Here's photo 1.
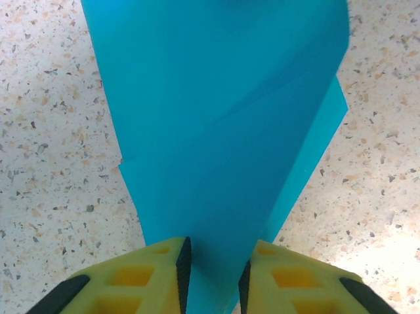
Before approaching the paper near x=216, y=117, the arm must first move zero centimetres right and four centimetres up.
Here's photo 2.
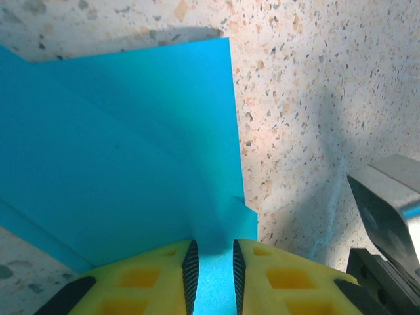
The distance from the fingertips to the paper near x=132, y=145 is five centimetres.
